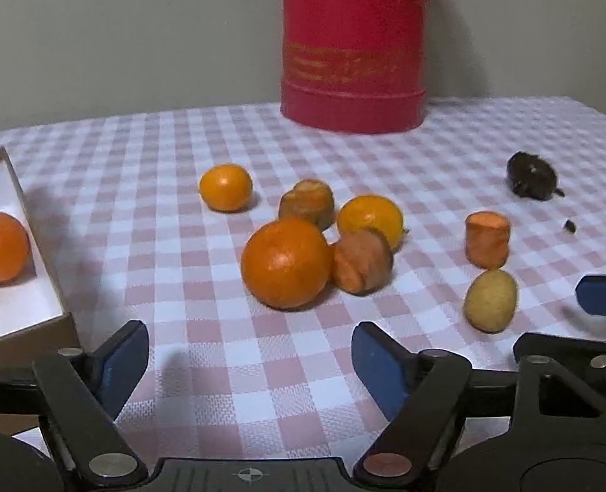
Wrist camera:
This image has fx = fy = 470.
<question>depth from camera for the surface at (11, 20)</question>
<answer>413 mm</answer>
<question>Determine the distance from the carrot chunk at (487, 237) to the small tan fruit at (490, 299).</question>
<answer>59 mm</answer>
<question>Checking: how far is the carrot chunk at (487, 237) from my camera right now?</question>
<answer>243 mm</answer>
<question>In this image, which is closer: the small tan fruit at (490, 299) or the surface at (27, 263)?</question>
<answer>the small tan fruit at (490, 299)</answer>
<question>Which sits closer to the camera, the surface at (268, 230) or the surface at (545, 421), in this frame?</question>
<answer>the surface at (545, 421)</answer>
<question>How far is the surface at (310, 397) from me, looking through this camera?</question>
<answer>175 mm</answer>
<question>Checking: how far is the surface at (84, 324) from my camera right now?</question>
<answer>199 mm</answer>
